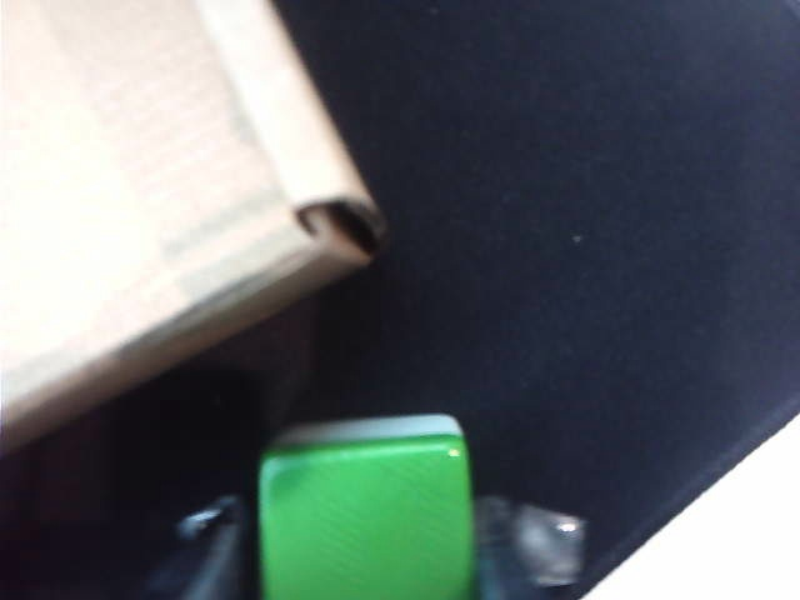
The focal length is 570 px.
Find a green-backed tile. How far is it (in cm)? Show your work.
Pixel: (365, 506)
Edge pixels: (259, 507), (471, 507)
Span in the image = 471 - 259 = 212 px
Actual span ≈ 3.2 cm
Distance from the camera = focal length × actual span / span in the image = 570 × 3.2 / 212 = 8.6 cm
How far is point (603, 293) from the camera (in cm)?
11.0
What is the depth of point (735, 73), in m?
0.11
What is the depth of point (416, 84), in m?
0.11
